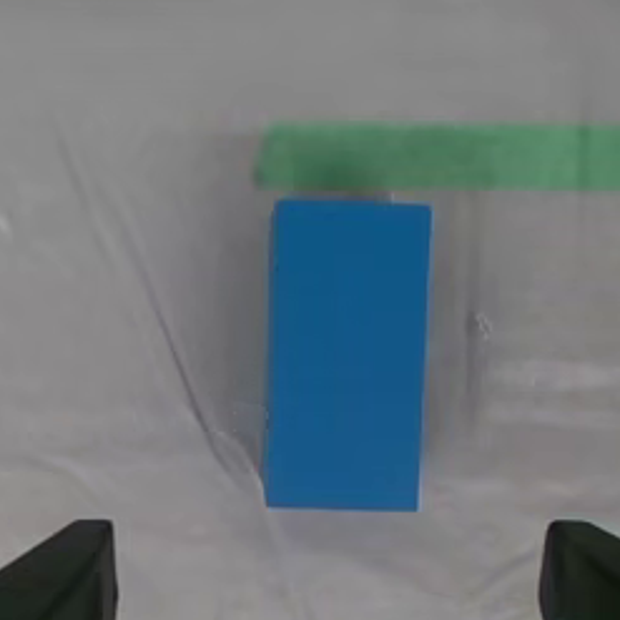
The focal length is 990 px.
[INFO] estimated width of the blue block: 3.9 cm
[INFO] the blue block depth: 25.2 cm
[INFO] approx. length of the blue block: 7.9 cm
